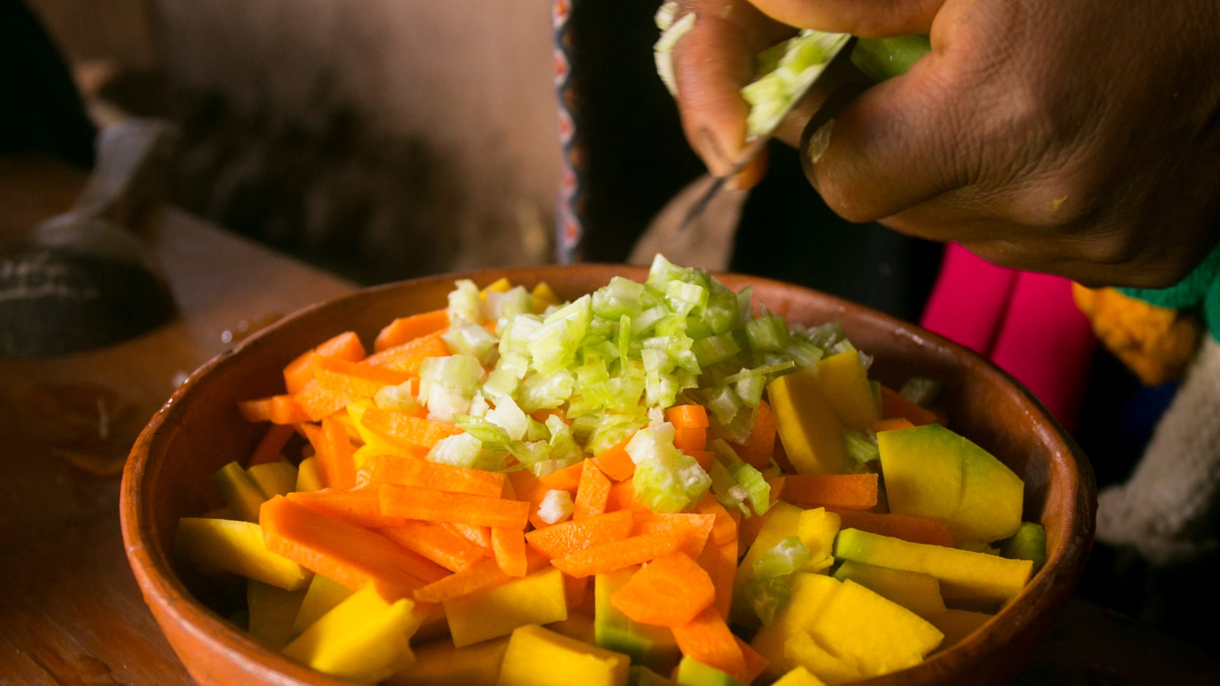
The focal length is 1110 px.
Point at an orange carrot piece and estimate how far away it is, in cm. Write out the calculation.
Location: (342, 549)
Edges: (259, 517), (432, 581)
Size in the image = √((432 − 259)² + (581 − 517)²) = 184 px
Physical size ≈ 4.8 cm
Depth = focal length × physical size / size in the image = 1110 × 4.8 / 184 = 29.0 cm
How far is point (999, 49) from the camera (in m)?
0.289
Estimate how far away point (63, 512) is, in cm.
41.3
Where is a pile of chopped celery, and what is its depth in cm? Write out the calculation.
Location: (614, 380)
Edges: (380, 394), (848, 347)
Size in the image = √((848 − 380)² + (394 − 347)²) = 470 px
Physical size ≈ 14.1 cm
Depth = focal length × physical size / size in the image = 1110 × 14.1 / 470 = 33.3 cm
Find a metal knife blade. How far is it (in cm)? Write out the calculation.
Location: (762, 137)
Edges: (677, 232), (853, 37)
Size in the image = √((853 − 677)² + (232 − 37)²) = 263 px
Physical size ≈ 6.9 cm
Depth = focal length × physical size / size in the image = 1110 × 6.9 / 263 = 29.1 cm
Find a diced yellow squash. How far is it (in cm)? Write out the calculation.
Location: (940, 565)
Edges: (837, 541), (1022, 585)
Size in the image = √((1022 − 837)² + (585 − 541)²) = 190 px
Physical size ≈ 5.0 cm
Depth = focal length × physical size / size in the image = 1110 × 5.0 / 190 = 29.2 cm
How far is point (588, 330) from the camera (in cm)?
33.7
